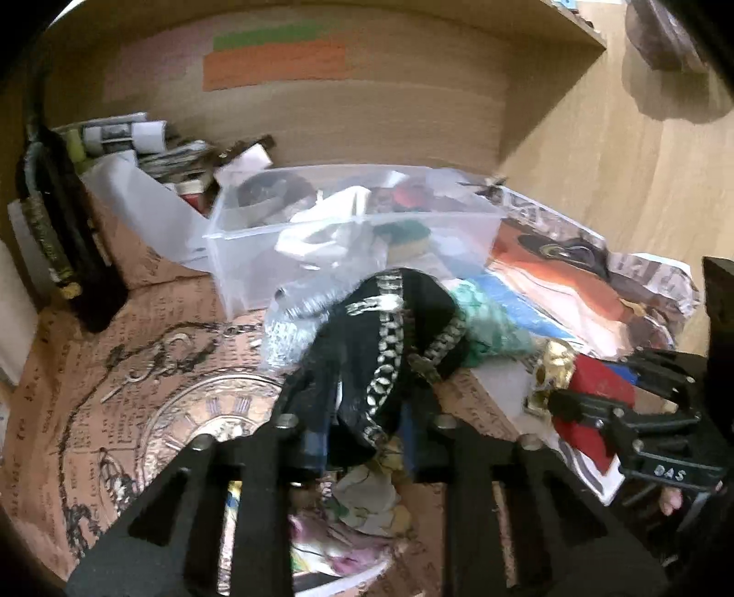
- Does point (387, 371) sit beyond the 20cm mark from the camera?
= No
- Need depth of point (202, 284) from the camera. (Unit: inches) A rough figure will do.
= 9
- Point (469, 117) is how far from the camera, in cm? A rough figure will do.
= 40
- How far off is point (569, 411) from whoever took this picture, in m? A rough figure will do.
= 0.12
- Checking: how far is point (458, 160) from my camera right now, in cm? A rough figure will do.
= 45
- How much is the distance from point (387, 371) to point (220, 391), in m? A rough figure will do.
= 0.12
